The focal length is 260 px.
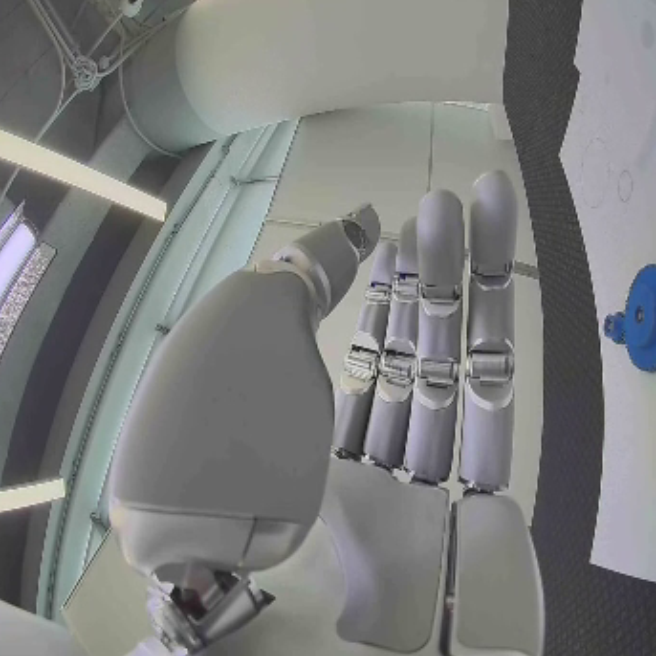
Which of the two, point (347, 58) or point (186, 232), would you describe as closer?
point (347, 58)

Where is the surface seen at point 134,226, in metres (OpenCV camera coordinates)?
(-1.382, -0.571, 1.493)

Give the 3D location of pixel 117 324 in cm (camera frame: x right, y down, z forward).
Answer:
(-125.0, -0.2, 124.4)

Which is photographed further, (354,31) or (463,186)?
(463,186)

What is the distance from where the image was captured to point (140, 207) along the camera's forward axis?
1165 millimetres

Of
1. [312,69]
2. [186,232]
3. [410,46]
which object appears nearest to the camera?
[410,46]

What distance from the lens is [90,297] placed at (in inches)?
49.65

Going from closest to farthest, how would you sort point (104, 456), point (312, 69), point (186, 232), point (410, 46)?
point (410, 46), point (312, 69), point (104, 456), point (186, 232)

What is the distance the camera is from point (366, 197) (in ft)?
4.288

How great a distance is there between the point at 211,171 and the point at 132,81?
0.826 metres

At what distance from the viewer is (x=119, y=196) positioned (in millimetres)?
1035

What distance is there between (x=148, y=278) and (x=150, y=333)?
29.2cm

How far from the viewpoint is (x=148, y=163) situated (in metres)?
1.586

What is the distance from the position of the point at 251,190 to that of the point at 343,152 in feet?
2.598

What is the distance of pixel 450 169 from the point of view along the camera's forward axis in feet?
4.084

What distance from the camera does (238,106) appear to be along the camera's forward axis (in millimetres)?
1214

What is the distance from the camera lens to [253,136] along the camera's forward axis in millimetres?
2039

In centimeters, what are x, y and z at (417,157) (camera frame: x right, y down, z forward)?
(53.1, -78.0, 133.6)

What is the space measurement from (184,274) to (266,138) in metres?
1.225

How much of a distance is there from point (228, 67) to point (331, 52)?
1.925ft

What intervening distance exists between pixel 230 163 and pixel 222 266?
2.683 feet

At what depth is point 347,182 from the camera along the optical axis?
1421 millimetres

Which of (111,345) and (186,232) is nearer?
(111,345)
